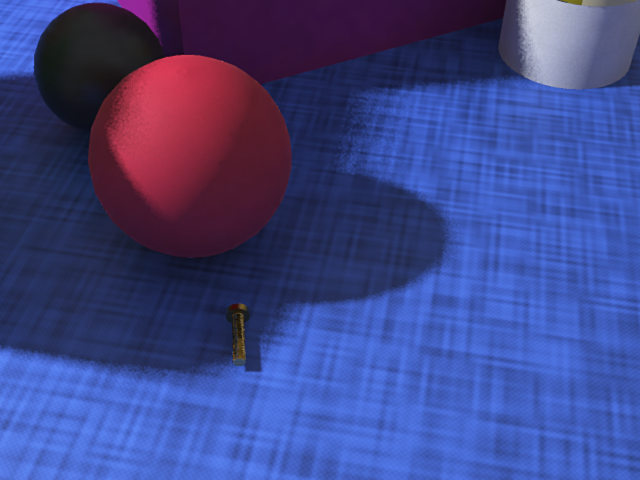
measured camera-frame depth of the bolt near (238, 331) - 0.274 m
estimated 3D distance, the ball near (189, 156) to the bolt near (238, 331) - 0.057 m
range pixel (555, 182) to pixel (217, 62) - 0.141 m
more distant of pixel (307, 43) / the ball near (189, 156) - pixel (307, 43)
